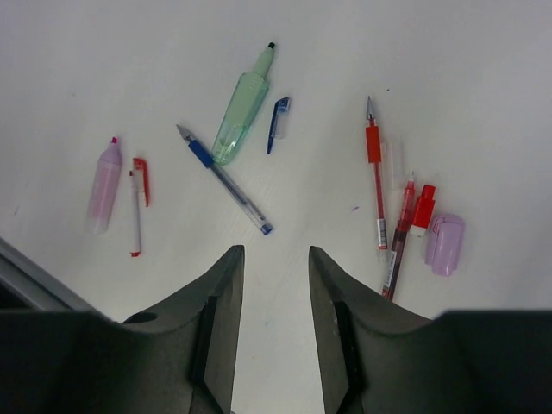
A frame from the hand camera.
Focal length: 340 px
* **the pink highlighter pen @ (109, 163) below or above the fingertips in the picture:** above
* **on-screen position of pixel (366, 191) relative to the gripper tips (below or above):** above
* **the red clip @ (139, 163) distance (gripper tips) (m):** 0.246
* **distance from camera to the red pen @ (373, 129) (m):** 0.272
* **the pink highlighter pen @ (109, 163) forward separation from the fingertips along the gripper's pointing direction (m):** 0.176
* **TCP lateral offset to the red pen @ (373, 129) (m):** right: 0.078
